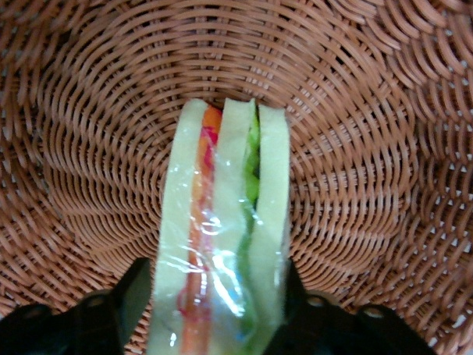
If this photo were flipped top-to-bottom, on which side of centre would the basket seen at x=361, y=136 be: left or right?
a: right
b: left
a
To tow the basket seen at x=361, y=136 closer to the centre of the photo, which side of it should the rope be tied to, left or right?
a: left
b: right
a
